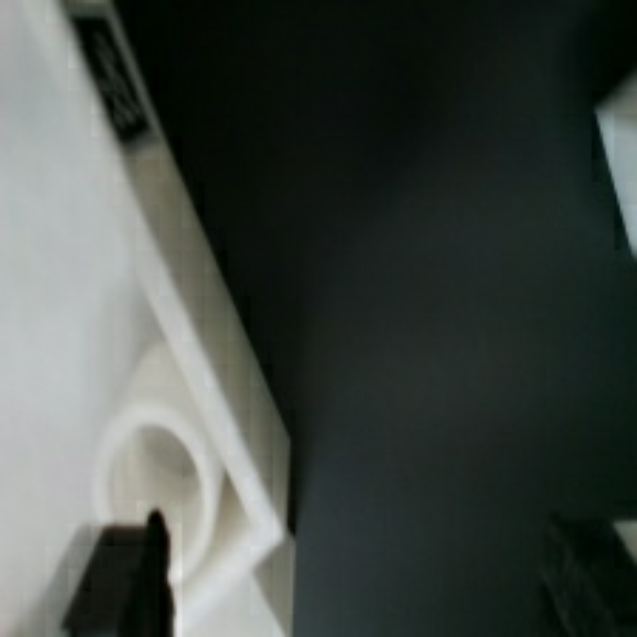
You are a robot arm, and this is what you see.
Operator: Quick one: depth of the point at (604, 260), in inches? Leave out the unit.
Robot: 5.8
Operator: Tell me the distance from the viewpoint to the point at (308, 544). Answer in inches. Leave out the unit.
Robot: 6.4
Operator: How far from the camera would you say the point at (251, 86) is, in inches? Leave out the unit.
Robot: 5.2
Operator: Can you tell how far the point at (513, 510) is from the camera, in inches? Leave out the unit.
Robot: 6.4
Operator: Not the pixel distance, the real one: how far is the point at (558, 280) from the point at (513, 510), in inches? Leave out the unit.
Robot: 2.0
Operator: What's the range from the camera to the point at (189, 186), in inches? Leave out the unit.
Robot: 5.4
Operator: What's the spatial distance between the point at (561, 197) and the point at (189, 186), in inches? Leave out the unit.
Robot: 4.6
